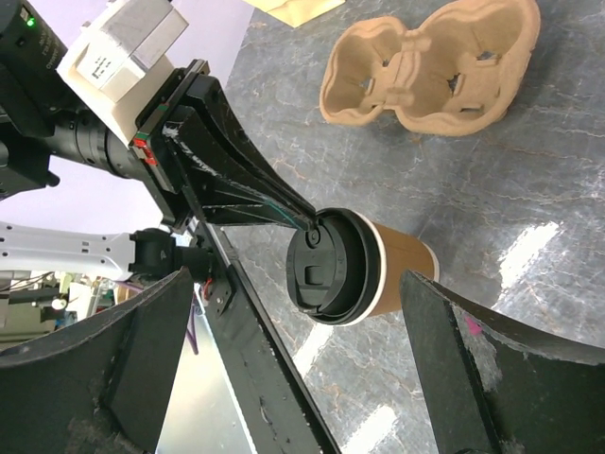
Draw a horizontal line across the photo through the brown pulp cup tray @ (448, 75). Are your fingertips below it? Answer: Yes.
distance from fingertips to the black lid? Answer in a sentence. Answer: The gap from the gripper tips to the black lid is around 4.4 inches.
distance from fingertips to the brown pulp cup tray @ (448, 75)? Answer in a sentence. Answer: The gap from the gripper tips to the brown pulp cup tray is around 10.5 inches.
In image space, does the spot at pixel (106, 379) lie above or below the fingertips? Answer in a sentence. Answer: In the photo, the spot at pixel (106, 379) is below the fingertips.
